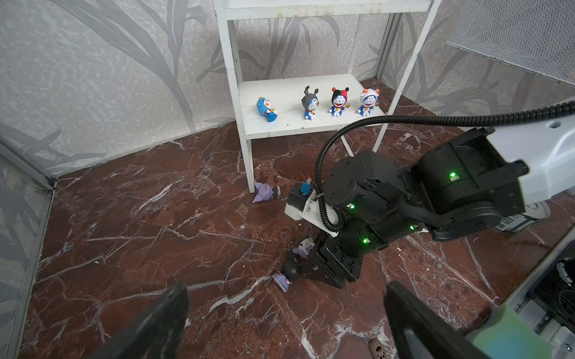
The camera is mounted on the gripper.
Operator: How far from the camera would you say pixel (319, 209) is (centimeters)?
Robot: 26.8cm
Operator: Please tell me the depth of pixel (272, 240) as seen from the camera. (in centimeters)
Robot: 41.7cm
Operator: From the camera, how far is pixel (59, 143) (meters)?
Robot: 0.512m
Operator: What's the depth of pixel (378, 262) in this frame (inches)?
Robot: 15.3in
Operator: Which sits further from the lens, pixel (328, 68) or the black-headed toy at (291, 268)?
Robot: pixel (328, 68)
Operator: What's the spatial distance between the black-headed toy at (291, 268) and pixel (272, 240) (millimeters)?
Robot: 80mm
